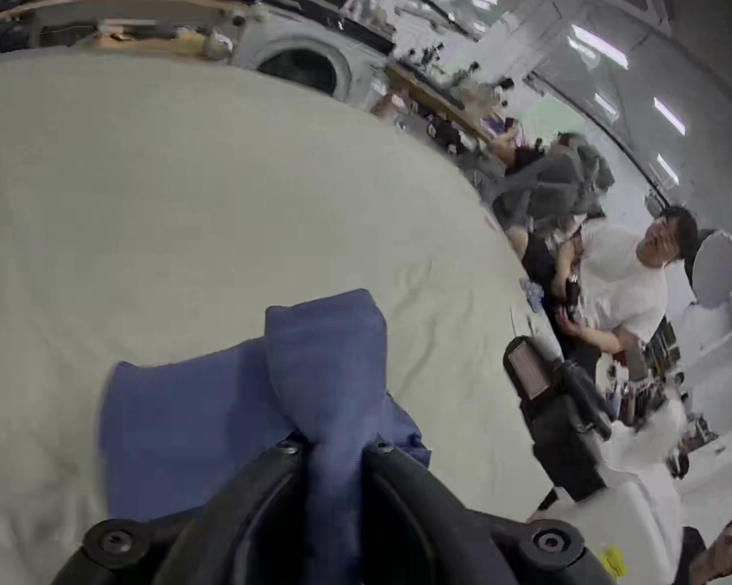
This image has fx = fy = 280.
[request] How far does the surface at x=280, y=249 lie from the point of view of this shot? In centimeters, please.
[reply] 30.5 cm from the camera.
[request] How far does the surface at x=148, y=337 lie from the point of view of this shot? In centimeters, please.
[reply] 17.6 cm from the camera.
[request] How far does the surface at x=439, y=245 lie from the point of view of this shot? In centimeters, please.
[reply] 54.5 cm from the camera.
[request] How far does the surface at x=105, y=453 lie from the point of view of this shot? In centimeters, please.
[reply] 11.2 cm from the camera.
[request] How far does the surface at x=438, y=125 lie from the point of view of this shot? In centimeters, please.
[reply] 363.8 cm from the camera.
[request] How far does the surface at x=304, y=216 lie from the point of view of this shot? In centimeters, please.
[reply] 35.9 cm from the camera.
